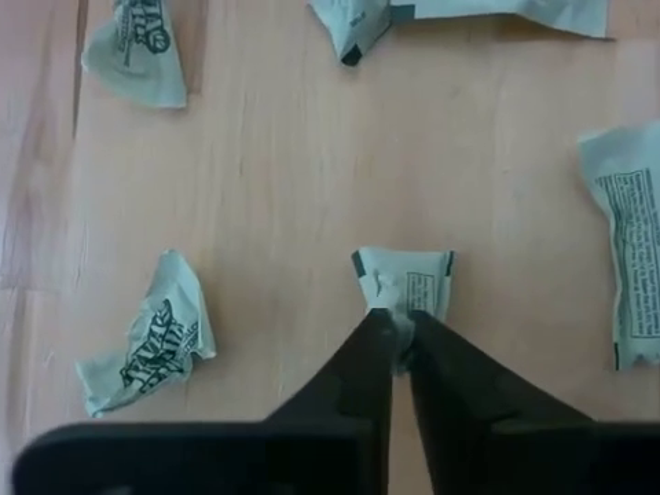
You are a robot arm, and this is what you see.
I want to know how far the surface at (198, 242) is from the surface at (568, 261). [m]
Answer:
Approximately 0.105 metres.
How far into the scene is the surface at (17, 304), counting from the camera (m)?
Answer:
The surface at (17, 304) sits about 0.149 metres away.
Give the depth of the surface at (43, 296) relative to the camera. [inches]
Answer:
Close to 5.8 inches.
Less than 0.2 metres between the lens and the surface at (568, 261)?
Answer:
Yes.
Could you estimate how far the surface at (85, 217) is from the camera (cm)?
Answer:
Close to 14.6 centimetres.
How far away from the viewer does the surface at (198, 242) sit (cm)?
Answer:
About 13.7 centimetres from the camera.
